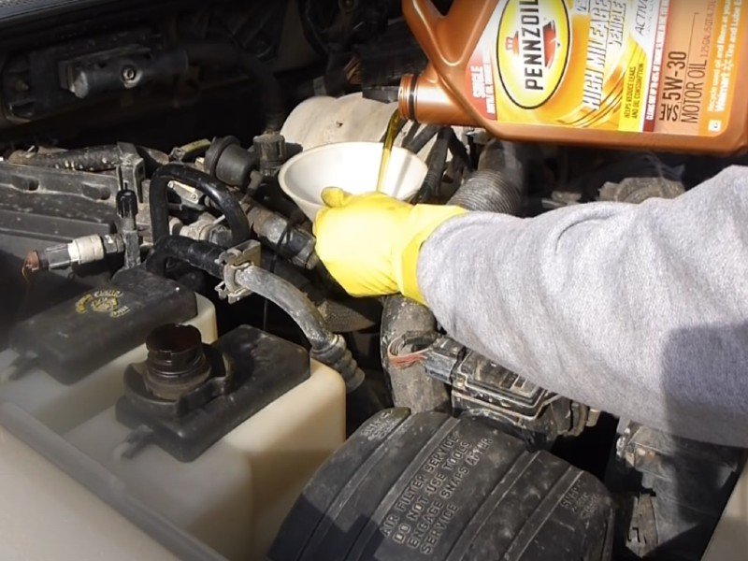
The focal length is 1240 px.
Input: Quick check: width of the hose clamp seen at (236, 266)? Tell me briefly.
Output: Something like 3.2 centimetres.
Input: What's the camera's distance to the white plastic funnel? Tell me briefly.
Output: Roughly 120.9 centimetres.
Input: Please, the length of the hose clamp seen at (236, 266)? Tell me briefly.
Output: 5.2 centimetres end to end.
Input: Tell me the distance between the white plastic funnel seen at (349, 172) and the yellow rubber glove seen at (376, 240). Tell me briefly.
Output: Best guess: 19.8 centimetres.
